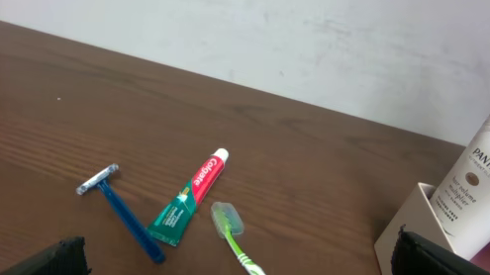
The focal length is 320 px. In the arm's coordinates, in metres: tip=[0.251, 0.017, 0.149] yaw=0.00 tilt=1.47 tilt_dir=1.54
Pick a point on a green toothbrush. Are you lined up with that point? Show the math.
Green toothbrush: at (226, 217)
Going straight down, the gripper lands: below the image
Gap right in the image ≈ 0.033 m
Gap up in the image ≈ 0.163 m
Image right, in the arm's axes = (cos(yaw), sin(yaw)) = (cos(0.00), sin(0.00)) = (1.000, 0.000)
Image up, in the arm's axes = (-sin(yaw), cos(yaw)) = (0.000, 1.000)
Move = gap right · image right + gap up · image up = 0.033 · (1.000, 0.000) + 0.163 · (0.000, 1.000) = (0.033, 0.163) m
Target = tip + move = (0.251, 0.017) + (0.033, 0.163) = (0.284, 0.180) m
Length of the move = √(0.033² + 0.163²) = 0.166 m
Lined up (within 0.02 m)? 0.166 ≥ 0.02, so no
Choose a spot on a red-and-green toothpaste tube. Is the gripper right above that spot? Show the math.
Red-and-green toothpaste tube: at (166, 229)
Going straight down, the gripper lands: below the image
Gap right in the image ≈ -0.021 m
Gap up in the image ≈ 0.137 m
Image right, in the arm's axes = (cos(yaw), sin(yaw)) = (cos(0.00), sin(0.00)) = (1.000, 0.000)
Image up, in the arm's axes = (-sin(yaw), cos(yaw)) = (0.000, 1.000)
Move = gap right · image right + gap up · image up = -0.021 · (1.000, 0.000) + 0.137 · (0.000, 1.000) = (-0.021, 0.137) m
Target = tip + move = (0.251, 0.017) + (-0.021, 0.137) = (0.230, 0.154) m
Length of the move = √((-0.021)² + 0.137²) = 0.139 m
Lined up (within 0.02 m)? 0.139 ≥ 0.02, so no
